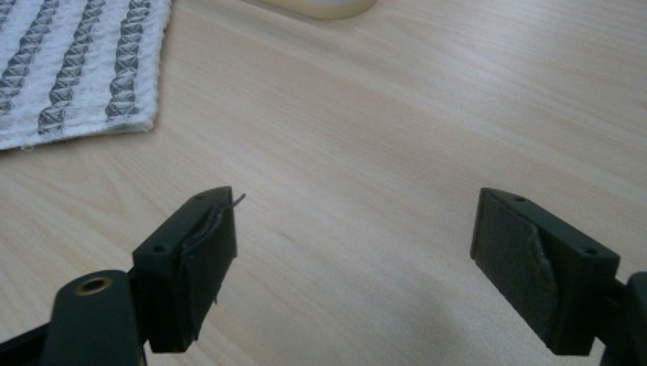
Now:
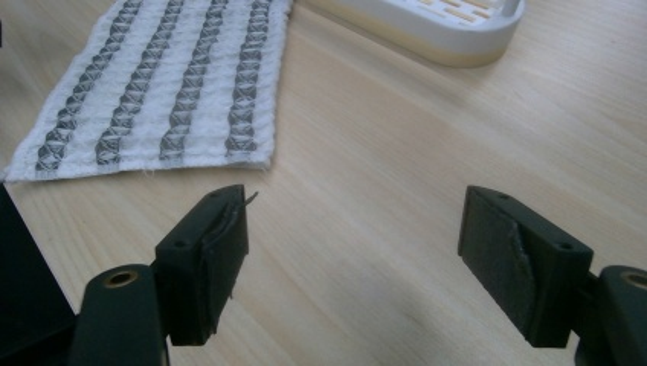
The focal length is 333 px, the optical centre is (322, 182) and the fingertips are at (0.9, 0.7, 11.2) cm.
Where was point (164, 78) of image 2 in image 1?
[44, 61]
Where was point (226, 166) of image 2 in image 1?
[109, 132]
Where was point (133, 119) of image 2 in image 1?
[11, 102]
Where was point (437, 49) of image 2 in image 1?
[313, 4]
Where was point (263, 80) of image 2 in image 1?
[144, 50]
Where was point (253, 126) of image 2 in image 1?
[135, 93]
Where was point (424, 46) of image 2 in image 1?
[299, 3]
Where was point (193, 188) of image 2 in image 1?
[78, 157]
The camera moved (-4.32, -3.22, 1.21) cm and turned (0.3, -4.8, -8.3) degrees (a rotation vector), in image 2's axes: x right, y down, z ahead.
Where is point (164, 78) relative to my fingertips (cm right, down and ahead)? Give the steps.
Match in image 1: (44, 61)
Lens distortion: small
With the camera's turn undone = (44, 61) rotated by (-0.3, 4.8, 8.3) degrees = (107, 36)
Shift in x = 107 - 164 = -57 px
Pixels from centre = 107 - 322 = -215 px
Depth = (focal length * move right - pixels from centre * move ahead) / shift = (333 * (-4.32) - (-215) * 1.21) / (-57) = (-1438.56 - (-260.15)) / (-57) = -1178.41 / (-57) = 20.7 cm
Right of the camera: about -10.0 cm
Down from the camera: about -6.5 cm
Offset = (right, down, depth) - fingertips = (-10.0, -6.5, 20.7) - (0.9, 0.7, 11.2) = (-10.9, -7.2, 9.5) cm
Between the fingers? no
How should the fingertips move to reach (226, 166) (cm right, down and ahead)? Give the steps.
Match in image 1: (109, 132)
Lens distortion: small
With the camera's turn undone = (109, 132) rotated by (-0.3, 4.8, 8.3) degrees = (155, 109)
Shift in x = 155 - 226 = -71 px
Pixels from centre = 155 - 322 = -167 px
Depth = (focal length * move right - pixels from centre * move ahead) / shift = (333 * (-4.32) - (-167) * 1.21) / (-71) = (-1438.56 - (-202.07)) / (-71) = -1236.49 / (-71) = 17.4 cm
Right of the camera = (x - centre x) * depth / focal length = (226 - 322) * 17.4 / 333 = -5.0 cm
Down from the camera = (y - centre y) * depth / focal length = (166 - 182) * 17.4 / 333 = -0.8 cm
Offset = (right, down, depth) - fingertips = (-5.0, -0.8, 17.4) - (0.9, 0.7, 11.2) = (-5.9, -1.5, 6.2) cm
Between the fingers? no
